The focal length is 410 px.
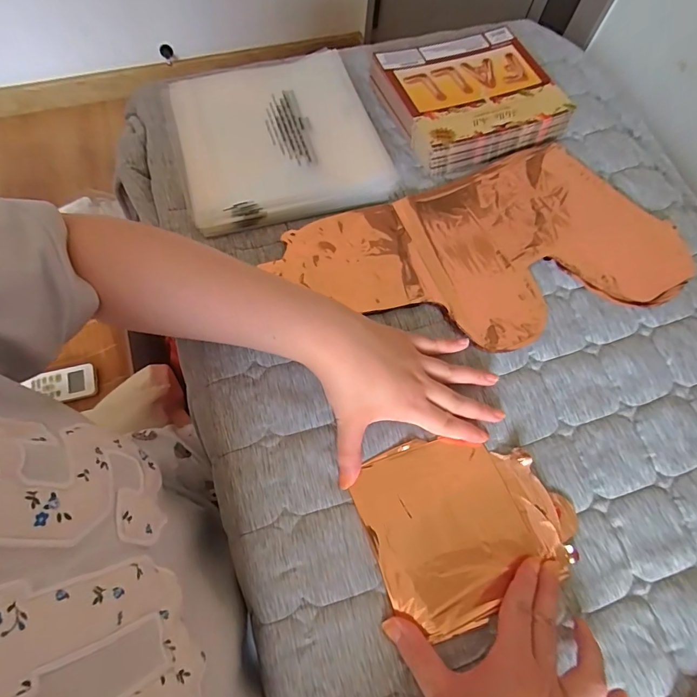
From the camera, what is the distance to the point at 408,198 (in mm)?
455

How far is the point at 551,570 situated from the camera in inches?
12.83

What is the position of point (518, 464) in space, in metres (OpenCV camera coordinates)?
(0.146, 0.100, 0.352)

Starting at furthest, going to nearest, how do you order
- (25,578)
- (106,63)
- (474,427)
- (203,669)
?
(106,63) > (474,427) > (203,669) > (25,578)

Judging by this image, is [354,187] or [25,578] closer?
[25,578]

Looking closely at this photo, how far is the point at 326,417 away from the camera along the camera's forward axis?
0.366 meters

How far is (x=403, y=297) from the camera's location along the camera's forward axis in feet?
1.337

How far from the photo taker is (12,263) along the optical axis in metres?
0.263

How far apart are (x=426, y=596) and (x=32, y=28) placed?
1.772 m

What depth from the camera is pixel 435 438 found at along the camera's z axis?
36.4cm

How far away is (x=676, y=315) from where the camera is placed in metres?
0.423

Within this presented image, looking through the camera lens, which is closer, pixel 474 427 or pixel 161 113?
pixel 474 427

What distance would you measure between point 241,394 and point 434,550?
0.206m

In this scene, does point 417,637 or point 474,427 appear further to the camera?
point 474,427

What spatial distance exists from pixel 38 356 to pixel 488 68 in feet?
1.893

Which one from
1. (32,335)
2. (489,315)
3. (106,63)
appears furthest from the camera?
(106,63)

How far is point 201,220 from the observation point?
0.409 m

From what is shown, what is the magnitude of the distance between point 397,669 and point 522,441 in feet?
0.668

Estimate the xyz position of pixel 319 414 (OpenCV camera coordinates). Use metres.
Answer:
(-0.026, 0.058, 0.364)

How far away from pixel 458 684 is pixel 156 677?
0.189m

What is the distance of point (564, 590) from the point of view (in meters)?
0.326

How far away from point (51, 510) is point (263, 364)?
201 mm

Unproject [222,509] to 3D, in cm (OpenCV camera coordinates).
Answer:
(-10.7, 13.7, 35.1)
